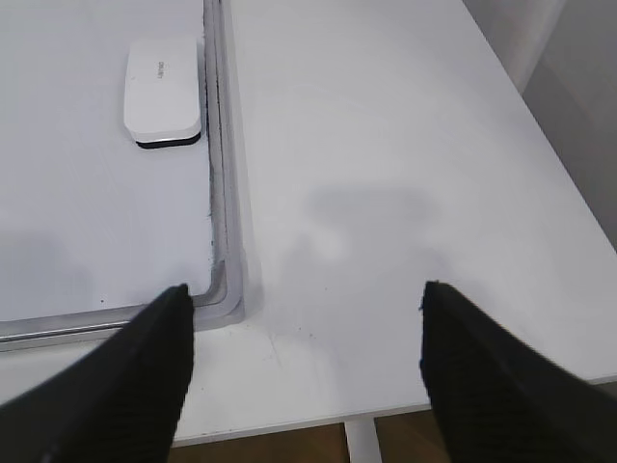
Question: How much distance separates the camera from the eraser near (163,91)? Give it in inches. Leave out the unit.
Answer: 15.8

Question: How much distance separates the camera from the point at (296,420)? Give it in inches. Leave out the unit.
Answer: 11.5

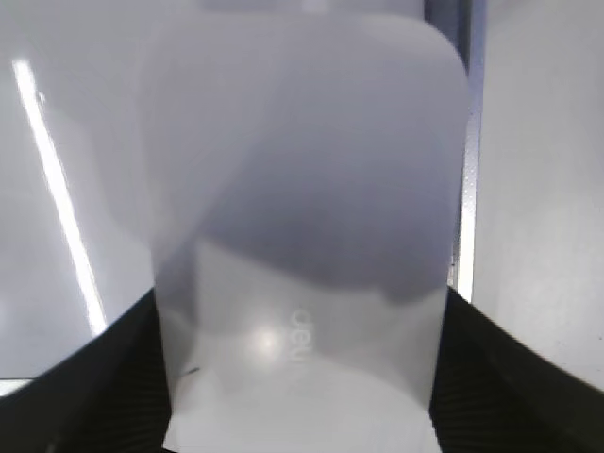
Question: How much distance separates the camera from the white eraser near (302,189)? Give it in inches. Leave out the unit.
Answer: 3.5

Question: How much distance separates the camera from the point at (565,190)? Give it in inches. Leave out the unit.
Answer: 7.0

